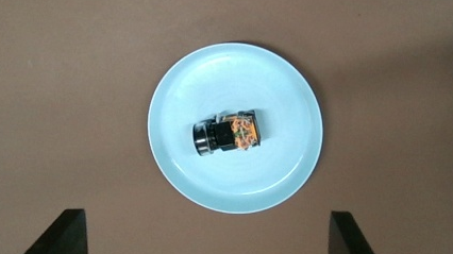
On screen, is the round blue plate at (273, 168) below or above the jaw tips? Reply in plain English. The round blue plate at (273, 168) appears above the jaw tips in the photo.
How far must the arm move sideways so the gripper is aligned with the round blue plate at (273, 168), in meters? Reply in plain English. The lateral move that lines the hand up with the round blue plate at (273, 168) is 0.053 m right.
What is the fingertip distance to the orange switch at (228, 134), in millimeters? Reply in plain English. Right now, the orange switch at (228, 134) is 255 mm from the gripper tips.
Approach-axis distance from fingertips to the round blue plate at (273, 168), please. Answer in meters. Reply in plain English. The forward distance from the fingertips along the gripper's axis to the round blue plate at (273, 168) is 0.280 m.
